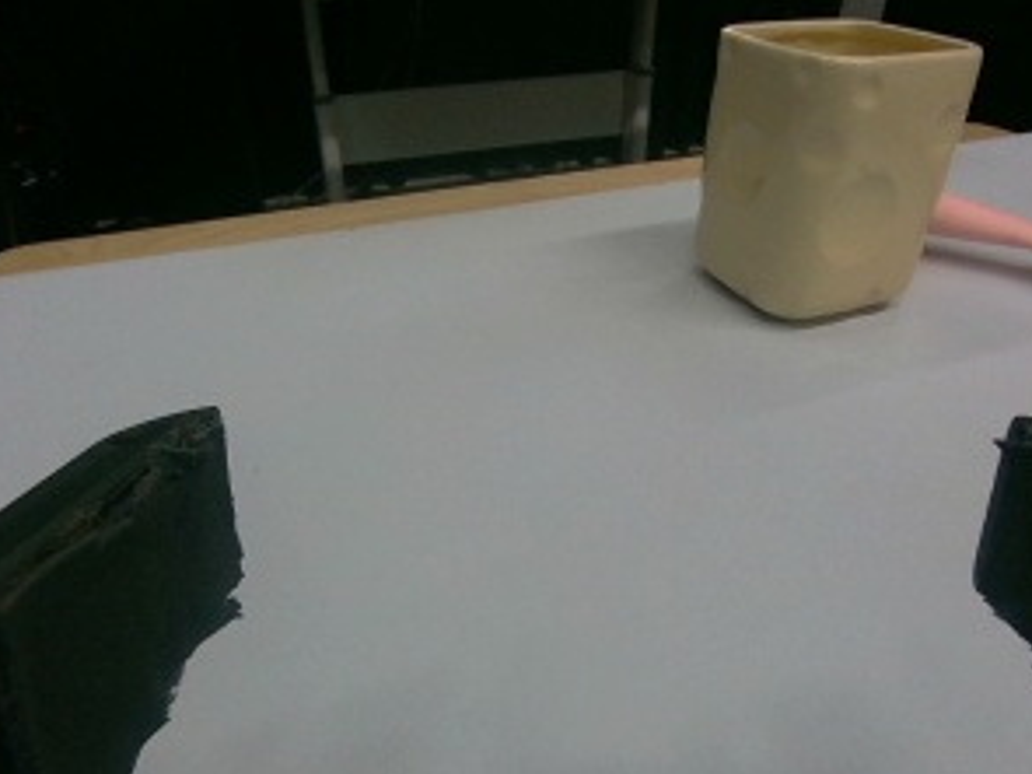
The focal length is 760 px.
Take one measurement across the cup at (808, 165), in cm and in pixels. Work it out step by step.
Actual size ~ 9.7 cm
Edges: (707, 150), (939, 186)
Size in the image = sqrt((939 - 707)**2 + (186 - 150)**2) = 235 px
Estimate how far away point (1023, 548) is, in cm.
8.6
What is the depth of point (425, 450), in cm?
26.4
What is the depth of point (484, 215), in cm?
44.4
